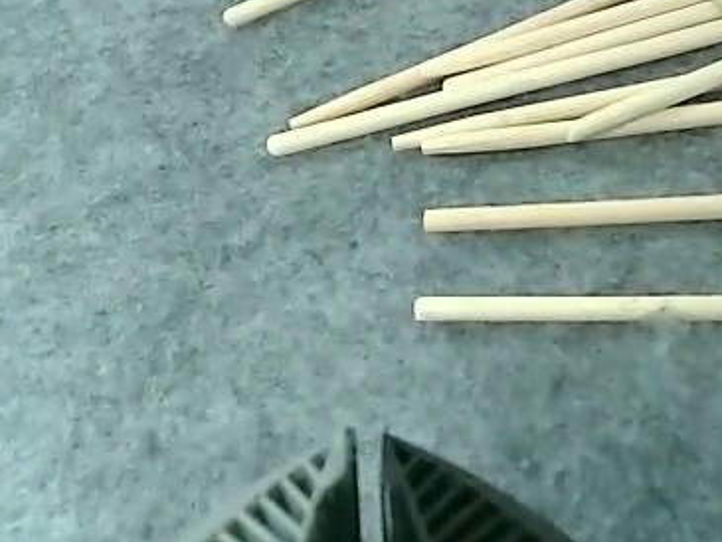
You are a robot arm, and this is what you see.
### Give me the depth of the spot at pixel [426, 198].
roughly 21.7 centimetres

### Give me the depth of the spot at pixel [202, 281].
roughly 22.0 centimetres

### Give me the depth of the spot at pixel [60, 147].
roughly 25.6 centimetres

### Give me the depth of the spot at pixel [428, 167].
roughly 22.2 centimetres

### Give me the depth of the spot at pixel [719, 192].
roughly 19.9 centimetres

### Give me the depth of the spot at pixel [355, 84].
roughly 24.4 centimetres

